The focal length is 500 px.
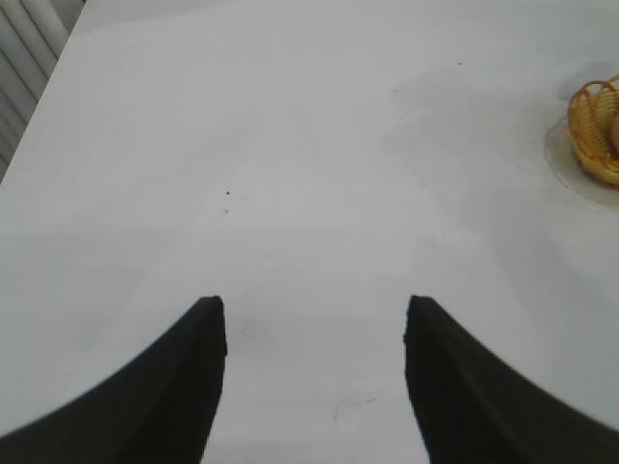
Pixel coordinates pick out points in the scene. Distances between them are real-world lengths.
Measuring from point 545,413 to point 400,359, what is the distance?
0.279 m

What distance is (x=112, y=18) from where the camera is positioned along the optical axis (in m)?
0.585

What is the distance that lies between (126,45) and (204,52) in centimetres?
8.9

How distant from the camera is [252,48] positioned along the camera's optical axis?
55.1 centimetres

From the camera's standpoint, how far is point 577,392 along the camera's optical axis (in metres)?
0.329

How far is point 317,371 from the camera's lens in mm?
340

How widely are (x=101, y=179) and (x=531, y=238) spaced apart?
367 millimetres

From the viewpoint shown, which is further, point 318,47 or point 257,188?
point 318,47

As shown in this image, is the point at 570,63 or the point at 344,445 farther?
the point at 570,63

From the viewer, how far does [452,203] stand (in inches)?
16.71

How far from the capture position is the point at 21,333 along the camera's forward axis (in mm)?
356

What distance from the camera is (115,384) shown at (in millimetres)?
81

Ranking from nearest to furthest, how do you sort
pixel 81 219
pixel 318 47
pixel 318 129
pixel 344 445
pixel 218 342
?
1. pixel 218 342
2. pixel 344 445
3. pixel 81 219
4. pixel 318 129
5. pixel 318 47

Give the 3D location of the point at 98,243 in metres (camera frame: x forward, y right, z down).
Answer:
(0.401, -0.174, 0.019)

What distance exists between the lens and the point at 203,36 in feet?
1.852

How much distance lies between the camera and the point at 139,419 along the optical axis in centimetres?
7.1

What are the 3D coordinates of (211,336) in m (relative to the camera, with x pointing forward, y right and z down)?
(0.107, -0.022, 0.025)

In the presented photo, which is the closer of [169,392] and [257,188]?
[169,392]

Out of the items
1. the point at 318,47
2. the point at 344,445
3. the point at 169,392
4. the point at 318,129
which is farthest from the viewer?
the point at 318,47

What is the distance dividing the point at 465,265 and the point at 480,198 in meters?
0.071

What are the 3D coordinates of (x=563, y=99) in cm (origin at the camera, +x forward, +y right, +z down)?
(50.4, 24.8, -12.0)

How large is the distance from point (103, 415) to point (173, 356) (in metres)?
0.019

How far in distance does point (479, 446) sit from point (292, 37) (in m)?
0.545
